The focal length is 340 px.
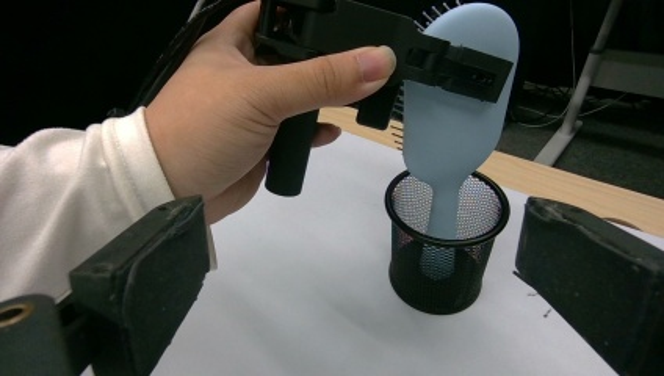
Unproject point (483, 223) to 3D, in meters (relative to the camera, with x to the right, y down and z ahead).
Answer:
(0.123, 0.029, 0.276)

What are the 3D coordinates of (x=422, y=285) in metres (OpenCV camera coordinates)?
(0.073, 0.079, 0.272)

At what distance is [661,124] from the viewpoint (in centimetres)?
151.4

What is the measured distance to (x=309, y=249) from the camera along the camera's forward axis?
0.36m

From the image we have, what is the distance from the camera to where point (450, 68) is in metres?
0.17

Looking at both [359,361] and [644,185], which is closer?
[359,361]

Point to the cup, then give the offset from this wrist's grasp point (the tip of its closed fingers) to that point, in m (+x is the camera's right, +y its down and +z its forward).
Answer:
[447,242], offset (0.069, 0.030, 0.116)

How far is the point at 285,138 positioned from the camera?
0.20m

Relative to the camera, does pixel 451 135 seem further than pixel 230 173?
Yes

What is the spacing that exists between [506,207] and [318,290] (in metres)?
0.18

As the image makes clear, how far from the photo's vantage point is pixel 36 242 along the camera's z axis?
0.14 m

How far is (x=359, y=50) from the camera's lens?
0.15 m

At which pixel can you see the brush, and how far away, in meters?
(458, 118), 0.203 meters

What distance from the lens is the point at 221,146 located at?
0.15 m

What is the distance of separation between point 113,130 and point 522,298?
32.2 cm

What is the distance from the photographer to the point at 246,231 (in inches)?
15.41

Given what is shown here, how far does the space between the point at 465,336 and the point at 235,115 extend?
0.814 ft

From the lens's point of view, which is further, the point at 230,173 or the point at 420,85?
the point at 420,85
